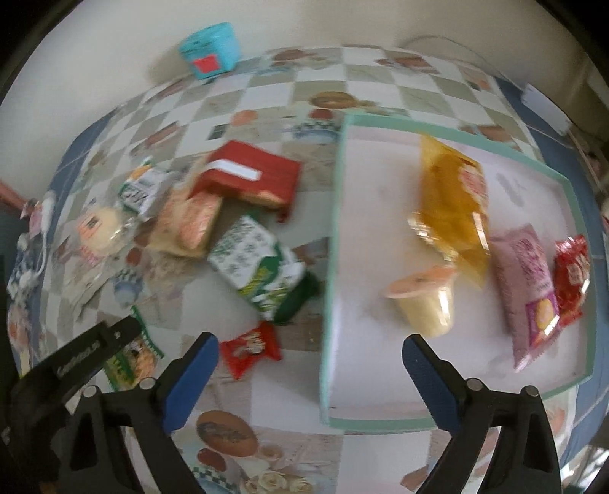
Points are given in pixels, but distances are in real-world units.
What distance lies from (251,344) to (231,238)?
72mm

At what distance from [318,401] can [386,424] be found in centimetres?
4.9

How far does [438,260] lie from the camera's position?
155mm

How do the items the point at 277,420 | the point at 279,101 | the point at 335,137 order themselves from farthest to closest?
1. the point at 279,101
2. the point at 335,137
3. the point at 277,420

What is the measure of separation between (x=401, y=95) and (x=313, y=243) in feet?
0.736

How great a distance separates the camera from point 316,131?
202mm

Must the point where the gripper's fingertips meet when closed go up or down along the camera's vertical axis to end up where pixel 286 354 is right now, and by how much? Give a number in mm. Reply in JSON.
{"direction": "down", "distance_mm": 23}

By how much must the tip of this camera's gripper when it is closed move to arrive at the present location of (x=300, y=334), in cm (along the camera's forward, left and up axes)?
(2.6, 0.7, -0.9)

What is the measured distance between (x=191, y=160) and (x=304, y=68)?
0.686 ft

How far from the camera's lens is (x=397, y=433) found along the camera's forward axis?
127 millimetres

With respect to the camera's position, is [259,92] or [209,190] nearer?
[209,190]

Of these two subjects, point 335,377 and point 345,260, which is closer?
point 335,377

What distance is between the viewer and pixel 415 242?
0.528ft

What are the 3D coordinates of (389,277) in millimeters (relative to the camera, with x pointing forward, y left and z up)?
(157, -56, -7)

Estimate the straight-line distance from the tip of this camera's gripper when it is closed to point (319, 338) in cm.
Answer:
2.7

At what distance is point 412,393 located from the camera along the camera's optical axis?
13.4 centimetres

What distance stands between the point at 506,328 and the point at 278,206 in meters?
0.204

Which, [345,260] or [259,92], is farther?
[259,92]

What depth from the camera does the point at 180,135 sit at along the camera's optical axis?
22.9 cm

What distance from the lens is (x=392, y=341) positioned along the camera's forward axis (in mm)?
145

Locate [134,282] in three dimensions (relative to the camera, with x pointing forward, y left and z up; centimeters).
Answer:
(18.1, 16.8, -1.4)

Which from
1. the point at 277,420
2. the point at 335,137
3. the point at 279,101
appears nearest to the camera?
the point at 277,420

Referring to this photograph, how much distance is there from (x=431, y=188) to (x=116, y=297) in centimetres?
29.7

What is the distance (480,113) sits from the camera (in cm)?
19.7

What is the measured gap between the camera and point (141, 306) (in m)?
0.174

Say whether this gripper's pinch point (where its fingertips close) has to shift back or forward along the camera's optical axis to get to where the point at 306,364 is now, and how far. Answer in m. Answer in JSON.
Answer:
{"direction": "forward", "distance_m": 0.020}

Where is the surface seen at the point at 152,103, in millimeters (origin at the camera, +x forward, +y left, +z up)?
(282, 294, 309)
